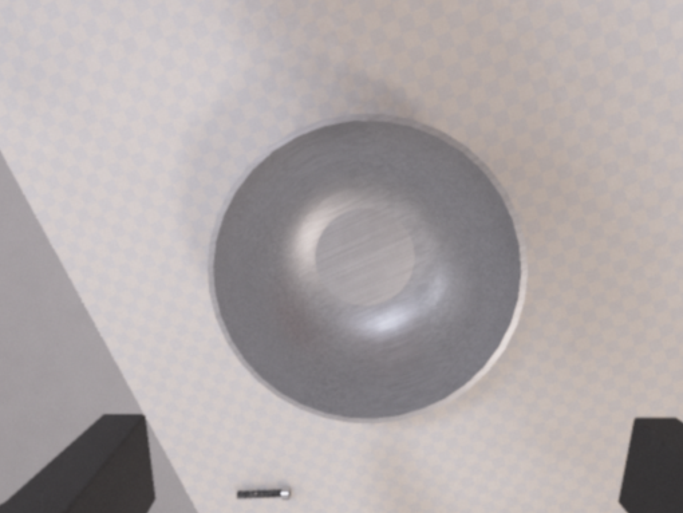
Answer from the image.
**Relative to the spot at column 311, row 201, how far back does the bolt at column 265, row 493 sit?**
~4.8 cm.

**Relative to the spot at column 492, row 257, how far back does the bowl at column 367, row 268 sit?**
~4.0 cm.

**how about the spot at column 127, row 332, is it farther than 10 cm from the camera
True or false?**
True.

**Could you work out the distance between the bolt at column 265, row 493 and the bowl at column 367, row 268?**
~18.4 cm.

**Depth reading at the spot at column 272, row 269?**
~25.2 cm.

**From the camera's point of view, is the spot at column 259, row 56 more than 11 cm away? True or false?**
True.

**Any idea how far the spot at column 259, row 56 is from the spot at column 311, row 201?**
~8.9 cm.

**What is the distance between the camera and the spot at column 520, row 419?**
~28.1 cm.

